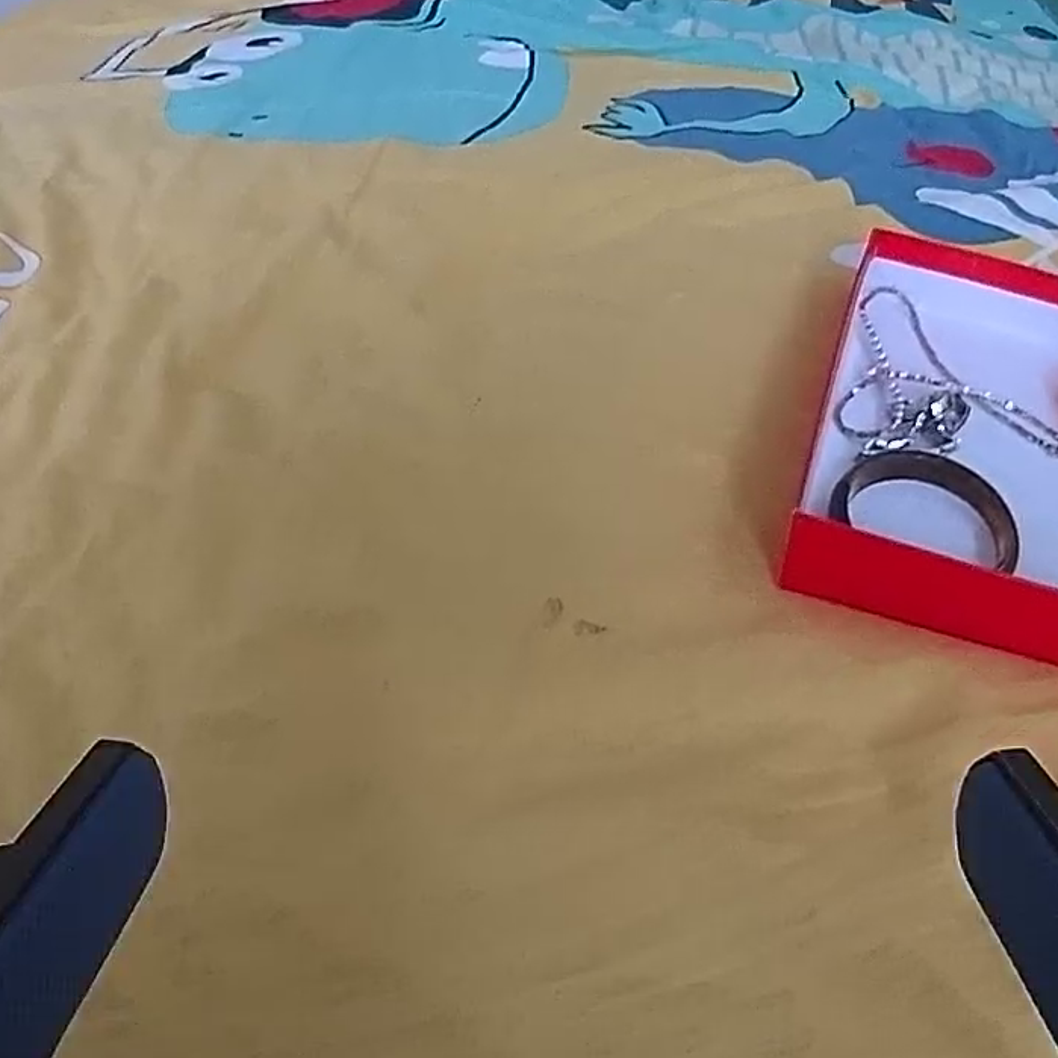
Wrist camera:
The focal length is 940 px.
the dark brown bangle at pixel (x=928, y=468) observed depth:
35.0 cm.
